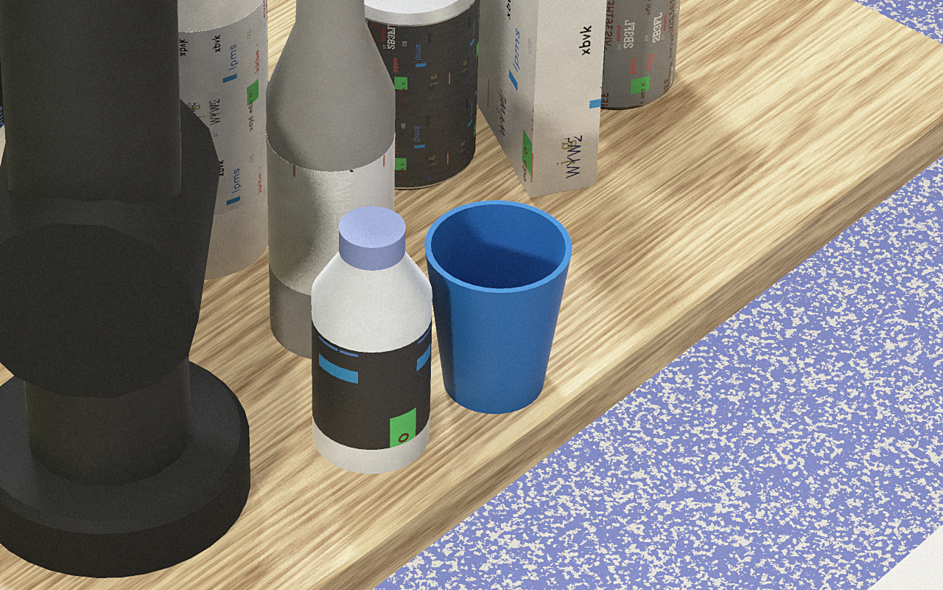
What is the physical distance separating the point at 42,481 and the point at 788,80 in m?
0.516

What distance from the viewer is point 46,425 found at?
4.932ft

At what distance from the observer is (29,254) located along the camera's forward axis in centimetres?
141.2

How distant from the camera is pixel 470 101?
1.728 metres

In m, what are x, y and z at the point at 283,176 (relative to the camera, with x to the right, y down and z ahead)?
(-0.087, -0.055, 1.578)

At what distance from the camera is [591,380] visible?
5.360 feet

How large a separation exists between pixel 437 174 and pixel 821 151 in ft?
0.674

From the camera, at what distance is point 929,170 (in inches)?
129.69

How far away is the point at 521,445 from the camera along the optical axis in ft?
5.270

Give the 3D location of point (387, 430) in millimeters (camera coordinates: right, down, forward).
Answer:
(-39, 62, 1562)

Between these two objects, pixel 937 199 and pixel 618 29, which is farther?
pixel 937 199

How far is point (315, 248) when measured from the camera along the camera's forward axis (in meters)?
1.595

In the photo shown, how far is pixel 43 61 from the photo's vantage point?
1371 millimetres

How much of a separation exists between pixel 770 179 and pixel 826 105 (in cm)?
7.4

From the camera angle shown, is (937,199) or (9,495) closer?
(9,495)

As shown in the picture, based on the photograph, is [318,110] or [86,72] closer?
[86,72]

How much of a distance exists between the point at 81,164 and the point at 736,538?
1559 mm
